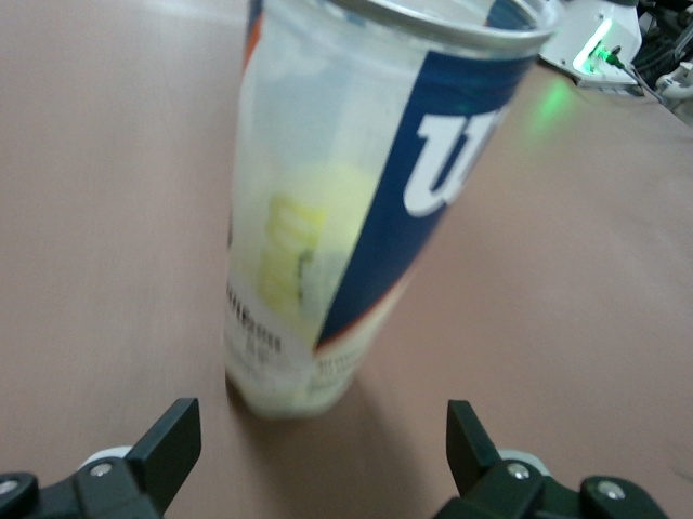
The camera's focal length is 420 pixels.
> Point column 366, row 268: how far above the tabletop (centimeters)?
13.2
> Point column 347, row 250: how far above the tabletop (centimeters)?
13.9
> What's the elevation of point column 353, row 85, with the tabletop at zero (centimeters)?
18.7
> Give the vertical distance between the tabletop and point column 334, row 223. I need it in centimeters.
14.8
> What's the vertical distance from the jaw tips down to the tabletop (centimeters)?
6.8
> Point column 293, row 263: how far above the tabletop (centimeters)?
12.8
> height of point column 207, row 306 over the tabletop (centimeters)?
0.0
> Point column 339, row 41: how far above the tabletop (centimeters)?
19.5
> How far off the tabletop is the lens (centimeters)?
23.1
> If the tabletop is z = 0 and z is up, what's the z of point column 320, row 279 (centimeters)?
12.5
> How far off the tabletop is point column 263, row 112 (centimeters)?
17.0
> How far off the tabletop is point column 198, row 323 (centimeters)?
0.0
